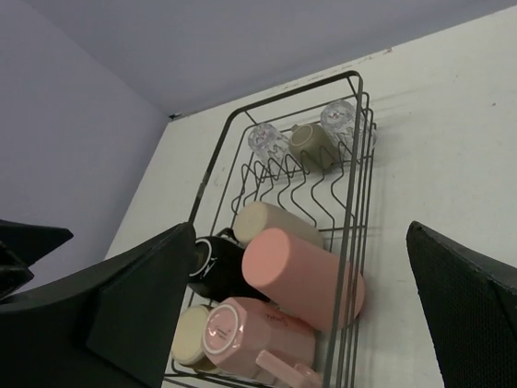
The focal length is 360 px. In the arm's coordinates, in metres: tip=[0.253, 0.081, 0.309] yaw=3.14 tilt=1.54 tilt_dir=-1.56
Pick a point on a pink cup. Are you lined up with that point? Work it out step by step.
Pink cup: at (287, 268)
Where the gripper would land if lowered vertically: (471, 349)
Error right in the picture ~ -0.113 m
Error up in the picture ~ 0.057 m
Picture right, in the arm's axes = (cos(yaw), sin(yaw)) = (cos(3.14), sin(3.14)) = (-1.000, 0.002)
Picture up, in the arm's axes = (-sin(yaw), cos(yaw)) = (-0.002, -1.000)
Move = error right * picture right + error up * picture up = -0.113 * (-1.000, 0.002) + 0.057 * (-0.002, -1.000) = (0.113, -0.057) m
Target = tip + move = (0.253, 0.081) + (0.113, -0.057) = (0.366, 0.024) m
Distance to move = sqrt(0.113**2 + (-0.057)**2) = 0.127 m
Lined up (within 0.02 m)? 0.127 >= 0.02, so no
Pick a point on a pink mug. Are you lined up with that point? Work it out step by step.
Pink mug: at (252, 341)
Where the gripper would land if lowered vertically: (471, 349)
Error right in the picture ~ -0.171 m
Error up in the picture ~ 0.007 m
Picture right, in the arm's axes = (cos(yaw), sin(yaw)) = (cos(3.14), sin(3.14)) = (-1.000, 0.002)
Picture up, in the arm's axes = (-sin(yaw), cos(yaw)) = (-0.002, -1.000)
Move = error right * picture right + error up * picture up = -0.171 * (-1.000, 0.002) + 0.007 * (-0.002, -1.000) = (0.171, -0.007) m
Target = tip + move = (0.253, 0.081) + (0.171, -0.007) = (0.424, 0.074) m
Distance to move = sqrt(0.171**2 + (-0.007)**2) = 0.171 m
Lined up (within 0.02 m)? 0.171 >= 0.02, so no
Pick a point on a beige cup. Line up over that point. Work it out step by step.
Beige cup: at (259, 217)
Where the gripper would land if lowered vertically: (471, 349)
Error right in the picture ~ -0.169 m
Error up in the picture ~ 0.140 m
Picture right, in the arm's axes = (cos(yaw), sin(yaw)) = (cos(3.14), sin(3.14)) = (-1.000, 0.002)
Picture up, in the arm's axes = (-sin(yaw), cos(yaw)) = (-0.002, -1.000)
Move = error right * picture right + error up * picture up = -0.169 * (-1.000, 0.002) + 0.140 * (-0.002, -1.000) = (0.169, -0.140) m
Target = tip + move = (0.253, 0.081) + (0.169, -0.140) = (0.422, -0.059) m
Distance to move = sqrt(0.169**2 + (-0.140)**2) = 0.219 m
Lined up before the move (within 0.02 m)? 0.219 >= 0.02, so no
